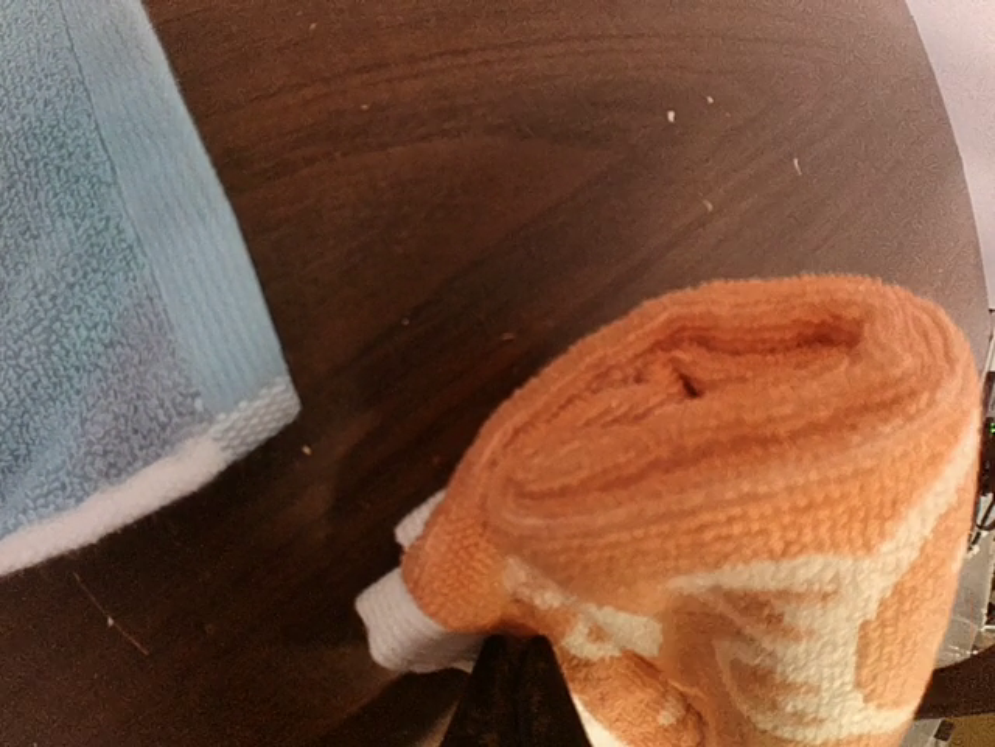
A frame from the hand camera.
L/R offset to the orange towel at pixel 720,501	Right: 0.02 metres
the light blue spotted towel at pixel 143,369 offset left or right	Left: 0.05 metres
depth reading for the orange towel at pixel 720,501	0.05 metres
